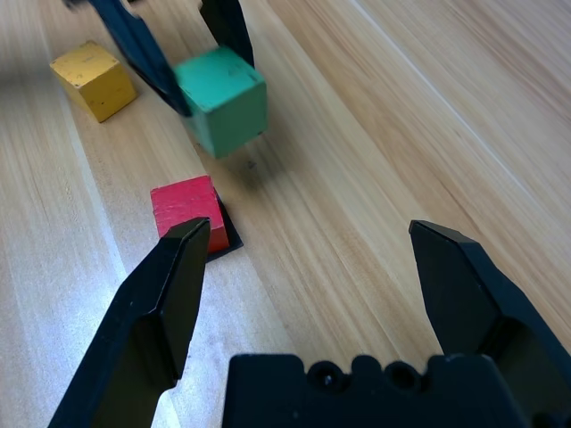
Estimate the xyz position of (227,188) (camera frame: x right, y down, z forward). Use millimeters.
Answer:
(-43, -18, 276)

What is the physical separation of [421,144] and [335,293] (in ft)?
0.509

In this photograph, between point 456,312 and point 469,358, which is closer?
point 469,358

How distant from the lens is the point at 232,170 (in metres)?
0.283

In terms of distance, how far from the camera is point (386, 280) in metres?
0.249

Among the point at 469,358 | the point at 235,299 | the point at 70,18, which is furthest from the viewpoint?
the point at 70,18

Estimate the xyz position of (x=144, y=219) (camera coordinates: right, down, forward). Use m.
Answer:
(-0.102, 0.006, 0.261)

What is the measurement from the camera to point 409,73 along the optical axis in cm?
34.1

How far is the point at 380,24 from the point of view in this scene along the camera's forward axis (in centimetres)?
37.1

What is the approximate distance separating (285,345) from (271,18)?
320mm

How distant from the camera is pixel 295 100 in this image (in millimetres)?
319

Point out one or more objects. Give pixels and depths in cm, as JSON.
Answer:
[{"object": "scuffed green cube", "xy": [221, 101], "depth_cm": 17.9}, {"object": "flat black square", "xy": [233, 241], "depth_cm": 25.8}]

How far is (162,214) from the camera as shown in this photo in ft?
0.702

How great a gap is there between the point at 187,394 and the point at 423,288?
16.4 cm

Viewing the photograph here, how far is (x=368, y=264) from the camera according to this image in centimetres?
25.4

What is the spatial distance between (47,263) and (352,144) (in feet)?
0.815

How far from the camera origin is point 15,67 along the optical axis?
32.0 centimetres

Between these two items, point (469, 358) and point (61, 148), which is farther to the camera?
point (61, 148)
